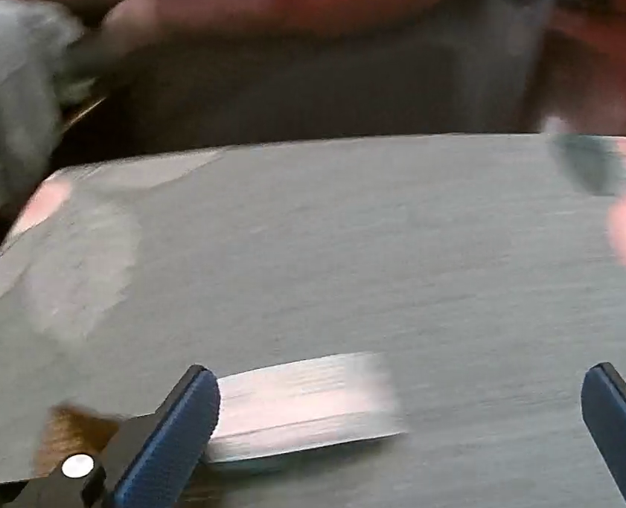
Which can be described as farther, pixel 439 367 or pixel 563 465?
pixel 439 367

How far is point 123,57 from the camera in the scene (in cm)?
65.7

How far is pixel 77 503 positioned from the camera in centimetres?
6.2

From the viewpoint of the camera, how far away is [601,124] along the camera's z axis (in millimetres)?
1203

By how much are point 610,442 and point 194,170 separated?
0.315 m

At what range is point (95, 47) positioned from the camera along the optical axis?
0.656m

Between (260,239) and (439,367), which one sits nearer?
(439,367)

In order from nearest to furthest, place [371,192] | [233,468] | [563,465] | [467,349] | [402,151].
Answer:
1. [563,465]
2. [233,468]
3. [467,349]
4. [371,192]
5. [402,151]

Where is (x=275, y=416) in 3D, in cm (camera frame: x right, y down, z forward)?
(-1.7, 6.5, 17.6)

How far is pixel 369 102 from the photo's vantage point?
513 millimetres

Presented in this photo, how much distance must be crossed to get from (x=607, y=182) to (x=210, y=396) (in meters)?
0.278

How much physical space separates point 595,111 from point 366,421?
1512mm

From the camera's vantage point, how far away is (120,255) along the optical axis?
281mm

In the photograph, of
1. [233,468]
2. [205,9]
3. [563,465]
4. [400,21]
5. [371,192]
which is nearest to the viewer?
[563,465]

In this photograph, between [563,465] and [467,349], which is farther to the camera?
[467,349]

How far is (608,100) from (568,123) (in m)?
0.285

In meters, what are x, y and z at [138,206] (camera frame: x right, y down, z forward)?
(-0.129, -0.033, 0.315)

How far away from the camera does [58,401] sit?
210mm

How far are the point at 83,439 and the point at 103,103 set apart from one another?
667 mm

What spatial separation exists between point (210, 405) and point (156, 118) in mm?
692

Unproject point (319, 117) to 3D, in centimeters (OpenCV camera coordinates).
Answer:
(0.5, -17.2, 55.9)

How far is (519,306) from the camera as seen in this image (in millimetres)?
207

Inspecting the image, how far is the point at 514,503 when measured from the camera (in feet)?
0.472
